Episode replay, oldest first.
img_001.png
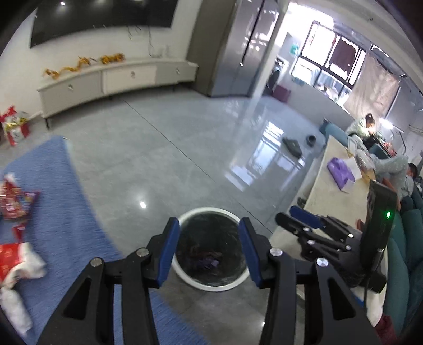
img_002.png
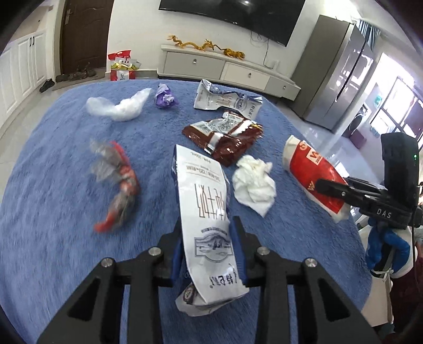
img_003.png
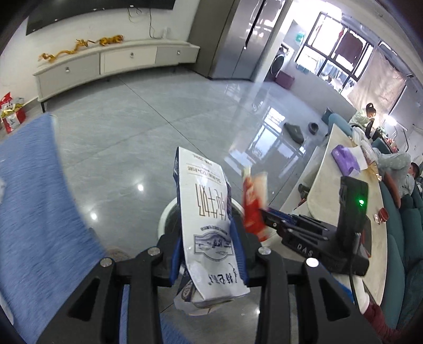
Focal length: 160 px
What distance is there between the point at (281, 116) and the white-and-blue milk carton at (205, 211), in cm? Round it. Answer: Roughly 190 cm.
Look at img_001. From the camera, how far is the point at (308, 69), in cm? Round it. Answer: 255 cm or so.
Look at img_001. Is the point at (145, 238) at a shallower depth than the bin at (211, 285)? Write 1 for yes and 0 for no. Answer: 0
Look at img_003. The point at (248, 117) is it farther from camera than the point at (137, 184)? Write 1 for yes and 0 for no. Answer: 1
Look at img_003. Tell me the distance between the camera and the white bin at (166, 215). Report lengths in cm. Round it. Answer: It's roughly 37 cm from the lens.
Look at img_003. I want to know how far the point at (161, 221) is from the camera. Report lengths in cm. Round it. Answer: 36 cm from the camera.
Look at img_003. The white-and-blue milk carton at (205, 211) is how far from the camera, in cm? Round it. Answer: Around 11 cm.
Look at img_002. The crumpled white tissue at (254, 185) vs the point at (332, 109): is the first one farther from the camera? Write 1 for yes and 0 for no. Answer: 0
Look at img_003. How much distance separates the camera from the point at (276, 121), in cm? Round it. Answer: Around 151 cm.
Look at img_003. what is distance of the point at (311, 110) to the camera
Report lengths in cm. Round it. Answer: It's 252 cm away.
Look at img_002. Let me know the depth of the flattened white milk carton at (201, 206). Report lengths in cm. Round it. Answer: I'd estimate 11 cm.
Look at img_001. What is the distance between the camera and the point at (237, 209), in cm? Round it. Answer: The point at (237, 209) sits about 82 cm away.
